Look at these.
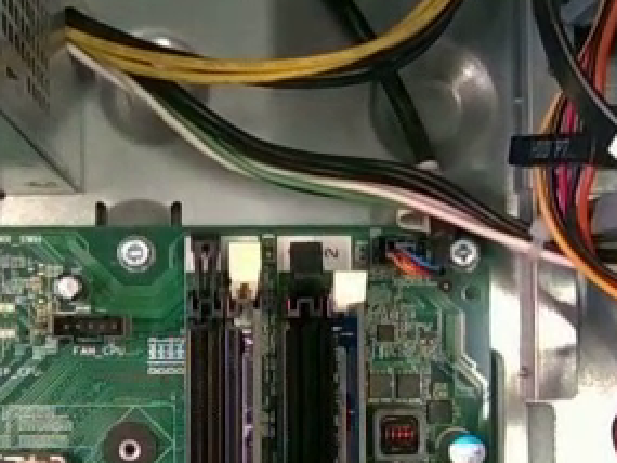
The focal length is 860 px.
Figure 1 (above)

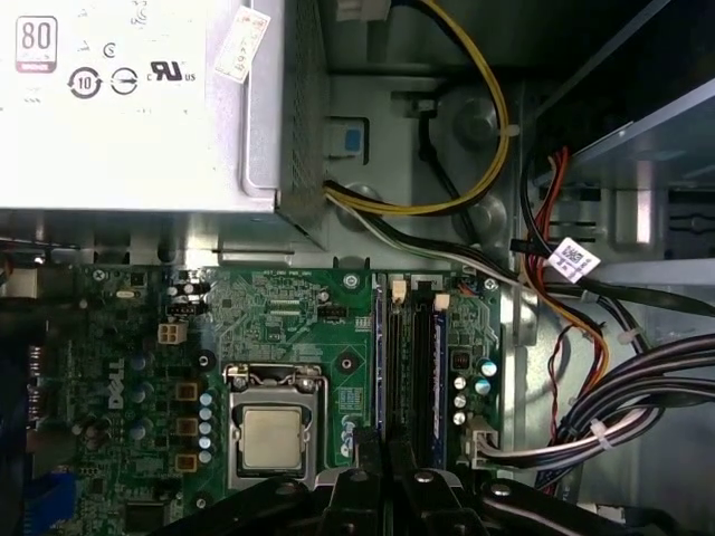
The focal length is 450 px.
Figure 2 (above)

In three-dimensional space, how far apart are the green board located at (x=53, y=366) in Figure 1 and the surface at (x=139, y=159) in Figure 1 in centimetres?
5.2 centimeters
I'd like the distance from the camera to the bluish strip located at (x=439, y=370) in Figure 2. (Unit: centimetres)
21.6 centimeters
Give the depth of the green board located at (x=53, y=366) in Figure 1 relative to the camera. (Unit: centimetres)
18.2 centimeters
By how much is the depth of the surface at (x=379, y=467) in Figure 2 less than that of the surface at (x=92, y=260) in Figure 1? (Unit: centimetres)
6.9 centimeters
